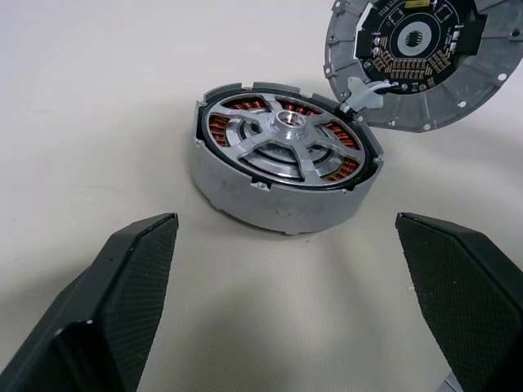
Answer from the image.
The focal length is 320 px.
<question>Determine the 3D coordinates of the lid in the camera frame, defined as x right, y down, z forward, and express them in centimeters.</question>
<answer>(8.3, -6.4, 14.1)</answer>
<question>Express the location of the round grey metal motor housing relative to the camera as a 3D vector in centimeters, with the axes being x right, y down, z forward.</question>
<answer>(1.0, -1.7, 14.6)</answer>
